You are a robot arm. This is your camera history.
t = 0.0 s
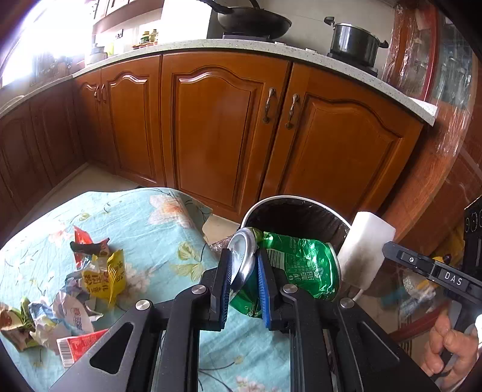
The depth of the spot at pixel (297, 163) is 22.7 inches.
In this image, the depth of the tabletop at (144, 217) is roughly 10.5 inches.
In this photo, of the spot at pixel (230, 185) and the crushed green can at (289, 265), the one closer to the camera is the crushed green can at (289, 265).
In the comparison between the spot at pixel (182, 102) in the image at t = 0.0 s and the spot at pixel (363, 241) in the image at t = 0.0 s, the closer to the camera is the spot at pixel (363, 241) in the image at t = 0.0 s.
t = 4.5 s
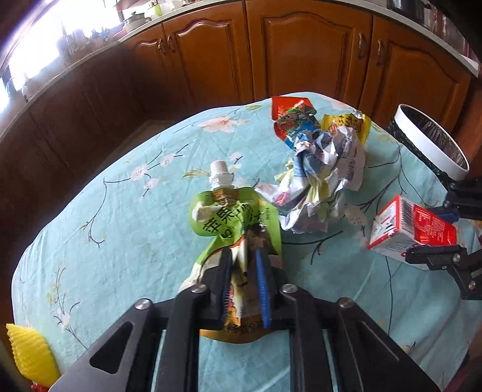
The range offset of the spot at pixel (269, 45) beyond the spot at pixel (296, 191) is 14.7 inches.
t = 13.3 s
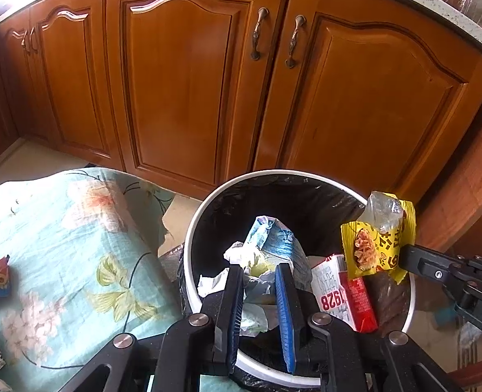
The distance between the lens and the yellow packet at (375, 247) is 6.0 inches.
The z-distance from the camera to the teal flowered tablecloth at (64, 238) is 7.7 inches.
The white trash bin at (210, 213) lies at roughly 8.1 inches from the camera.
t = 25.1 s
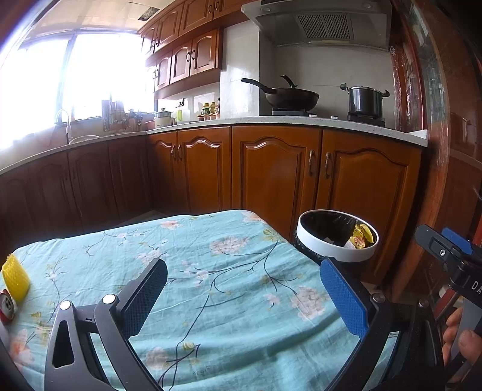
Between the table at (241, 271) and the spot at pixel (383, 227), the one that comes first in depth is the table at (241, 271).
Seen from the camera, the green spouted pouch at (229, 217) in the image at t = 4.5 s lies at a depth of 5.7 inches.
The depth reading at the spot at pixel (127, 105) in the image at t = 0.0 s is 24.6 inches.
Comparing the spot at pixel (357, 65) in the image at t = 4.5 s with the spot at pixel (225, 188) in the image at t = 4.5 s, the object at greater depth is the spot at pixel (357, 65) in the image at t = 4.5 s.
